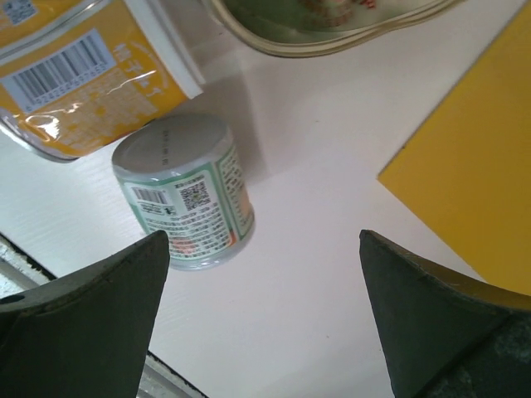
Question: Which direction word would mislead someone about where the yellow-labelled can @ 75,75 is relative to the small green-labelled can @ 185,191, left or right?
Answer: right

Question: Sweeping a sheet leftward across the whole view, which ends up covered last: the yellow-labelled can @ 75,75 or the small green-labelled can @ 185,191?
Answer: the yellow-labelled can

